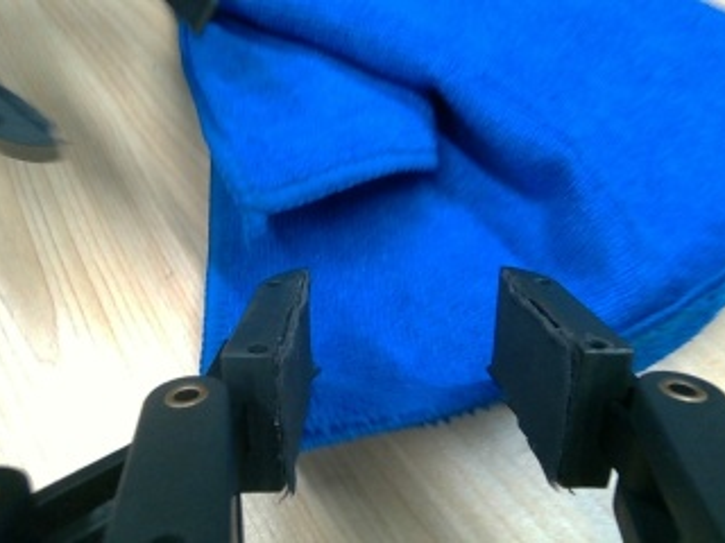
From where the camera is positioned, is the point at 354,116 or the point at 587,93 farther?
the point at 587,93

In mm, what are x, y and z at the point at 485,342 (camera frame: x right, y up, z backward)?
(32, -18, -126)

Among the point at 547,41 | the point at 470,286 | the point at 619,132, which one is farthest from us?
the point at 547,41

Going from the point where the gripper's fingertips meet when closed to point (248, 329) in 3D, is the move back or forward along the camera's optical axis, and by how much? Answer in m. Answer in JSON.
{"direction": "back", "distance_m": 0.039}

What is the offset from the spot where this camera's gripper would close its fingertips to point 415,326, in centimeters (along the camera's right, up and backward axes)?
(0.5, -0.8, -1.7)

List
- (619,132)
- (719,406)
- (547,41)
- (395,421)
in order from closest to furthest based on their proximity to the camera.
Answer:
(719,406) < (395,421) < (619,132) < (547,41)

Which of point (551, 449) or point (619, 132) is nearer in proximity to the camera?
point (551, 449)

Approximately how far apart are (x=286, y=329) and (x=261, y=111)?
3.11 inches

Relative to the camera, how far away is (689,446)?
0.055 m

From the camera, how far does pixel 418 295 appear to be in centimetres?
13.6

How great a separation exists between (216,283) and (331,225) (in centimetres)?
3.9

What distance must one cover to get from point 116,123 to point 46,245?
2.10 inches

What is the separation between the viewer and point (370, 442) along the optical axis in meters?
0.122

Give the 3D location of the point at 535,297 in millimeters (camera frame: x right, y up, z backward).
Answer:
(30, -4, -84)

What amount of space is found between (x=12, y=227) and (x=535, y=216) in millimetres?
167

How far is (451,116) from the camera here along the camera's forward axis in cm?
16.2

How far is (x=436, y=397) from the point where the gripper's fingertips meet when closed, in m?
0.026

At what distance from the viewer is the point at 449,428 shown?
0.125 metres

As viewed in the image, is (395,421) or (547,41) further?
(547,41)

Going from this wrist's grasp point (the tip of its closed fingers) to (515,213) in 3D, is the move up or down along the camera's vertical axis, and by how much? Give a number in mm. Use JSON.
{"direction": "up", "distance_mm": 25}

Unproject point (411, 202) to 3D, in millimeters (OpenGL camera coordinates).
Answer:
(16, 22, -158)

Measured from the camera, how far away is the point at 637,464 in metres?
0.065

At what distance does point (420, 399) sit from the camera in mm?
116

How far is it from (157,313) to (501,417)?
0.101 meters

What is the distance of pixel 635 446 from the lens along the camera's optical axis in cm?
6.5

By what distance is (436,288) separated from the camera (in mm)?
138

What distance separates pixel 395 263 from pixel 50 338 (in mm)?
101
